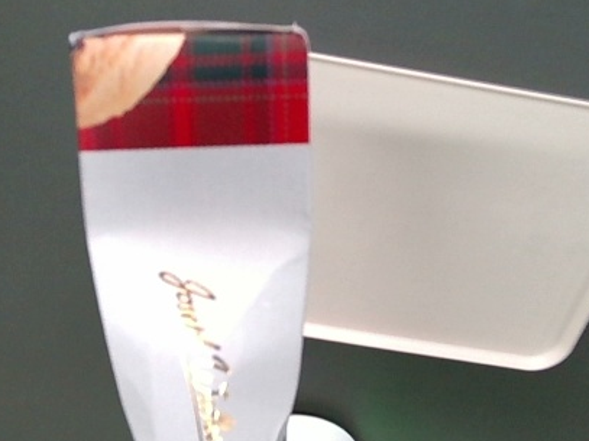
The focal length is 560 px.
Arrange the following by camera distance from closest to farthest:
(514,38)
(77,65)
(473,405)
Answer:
(77,65), (514,38), (473,405)

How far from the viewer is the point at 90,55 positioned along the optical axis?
0.081 meters

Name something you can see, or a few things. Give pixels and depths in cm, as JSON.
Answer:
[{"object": "box", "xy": [198, 288], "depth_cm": 8.6}, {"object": "off-white tray", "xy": [478, 236], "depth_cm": 49.1}]

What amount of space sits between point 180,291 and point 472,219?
0.432 m

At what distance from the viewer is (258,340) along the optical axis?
0.090 meters

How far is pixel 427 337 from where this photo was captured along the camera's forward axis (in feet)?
1.748

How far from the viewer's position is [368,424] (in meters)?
0.570

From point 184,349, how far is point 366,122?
0.378 metres

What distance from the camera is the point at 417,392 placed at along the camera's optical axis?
55.4 centimetres

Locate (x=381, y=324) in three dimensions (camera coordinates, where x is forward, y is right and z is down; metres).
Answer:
(0.527, 0.081, 0.098)

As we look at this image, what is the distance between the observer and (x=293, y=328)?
94 mm

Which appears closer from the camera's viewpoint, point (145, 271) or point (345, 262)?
point (145, 271)

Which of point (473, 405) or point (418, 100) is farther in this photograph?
point (473, 405)

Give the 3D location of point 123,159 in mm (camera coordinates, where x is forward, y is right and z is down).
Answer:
(83, -25, -9)

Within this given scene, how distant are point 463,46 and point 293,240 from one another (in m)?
0.378

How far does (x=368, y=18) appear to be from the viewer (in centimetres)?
41.3

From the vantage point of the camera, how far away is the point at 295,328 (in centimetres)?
9.4

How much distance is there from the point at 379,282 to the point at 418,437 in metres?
0.189
